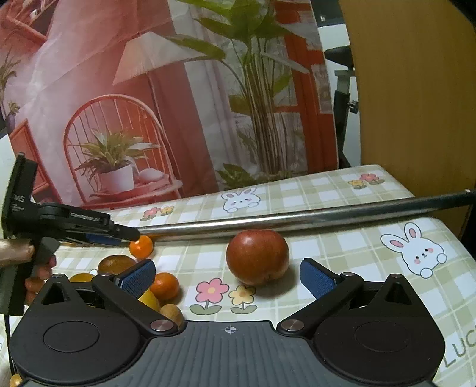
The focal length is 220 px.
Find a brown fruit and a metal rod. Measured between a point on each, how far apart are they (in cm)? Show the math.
Brown fruit: pixel (256, 254), depth ~ 22.5 cm
Metal rod: pixel (346, 215), depth ~ 28.0 cm
Gap in the image plane ~ 13.9 cm
Depth gap = 28.0 - 22.5 = 5.5 cm
Distance = sqrt(gap in the image plane**2 + depth gap**2) = sqrt(13.9**2 + 5.5**2) = 14.9 cm
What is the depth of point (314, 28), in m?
0.429
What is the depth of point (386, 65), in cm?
28.8
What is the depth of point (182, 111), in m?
0.582
